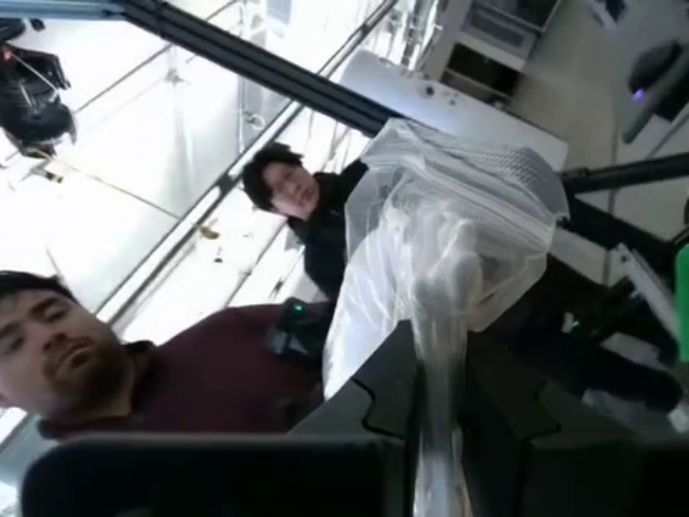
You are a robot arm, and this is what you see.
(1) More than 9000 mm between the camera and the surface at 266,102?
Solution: no
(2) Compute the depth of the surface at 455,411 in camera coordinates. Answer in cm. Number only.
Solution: 8.5
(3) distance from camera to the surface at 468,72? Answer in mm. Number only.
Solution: 4689
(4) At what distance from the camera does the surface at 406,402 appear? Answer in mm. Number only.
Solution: 66
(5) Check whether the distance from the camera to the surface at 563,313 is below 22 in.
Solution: no
